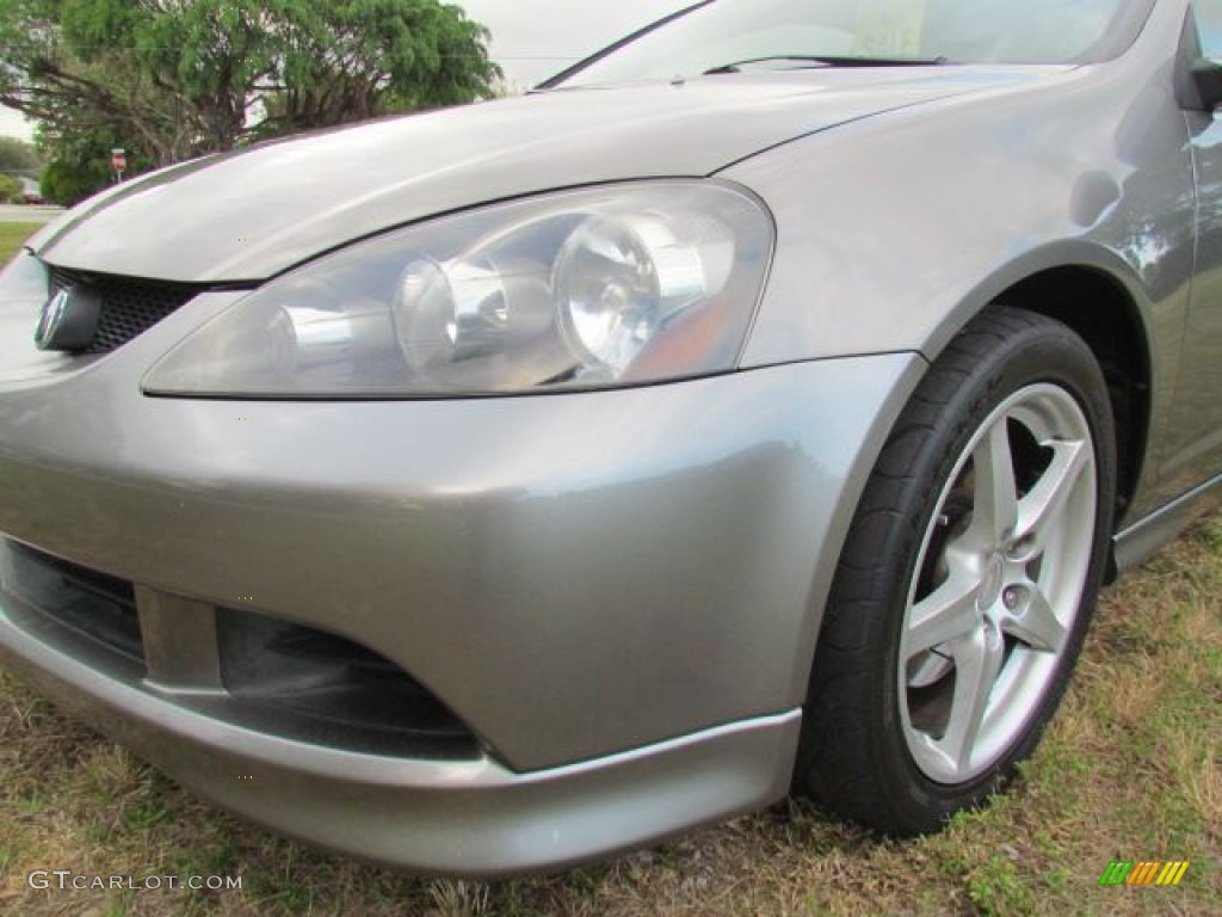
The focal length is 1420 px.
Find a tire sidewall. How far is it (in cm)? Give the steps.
Location: (921, 505)
Endpoints: (918, 828), (1050, 321)
Span in pixels = sqrt((1050 - 918)^2 + (828 - 321)^2) = 524 px
Actual span ≈ 58.1 cm
Depth = focal length * actual span / span in pixels = 1420 * 58.1 / 524 = 157.4 cm
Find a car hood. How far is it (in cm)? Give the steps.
Location: (464, 162)
Endpoints: (32, 244), (1044, 74)
Span in pixels = sqrt((1044 - 32)^2 + (244 - 74)^2) = 1026 px
Actual span ≈ 114.5 cm
Depth = focal length * actual span / span in pixels = 1420 * 114.5 / 1026 = 158.5 cm
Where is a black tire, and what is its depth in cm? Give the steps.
Location: (915, 567)
Endpoints: (875, 828), (1048, 318)
Span in pixels = sqrt((1048 - 875)^2 + (828 - 318)^2) = 539 px
Actual span ≈ 60.5 cm
Depth = focal length * actual span / span in pixels = 1420 * 60.5 / 539 = 159.4 cm
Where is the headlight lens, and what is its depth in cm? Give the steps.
Location: (501, 300)
Endpoints: (149, 373), (770, 251)
Span in pixels = sqrt((770 - 149)^2 + (373 - 251)^2) = 633 px
Actual span ≈ 61.7 cm
Depth = focal length * actual span / span in pixels = 1420 * 61.7 / 633 = 138.4 cm
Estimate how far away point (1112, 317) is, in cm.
178.8
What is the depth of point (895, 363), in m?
1.407
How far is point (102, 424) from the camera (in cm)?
138.4
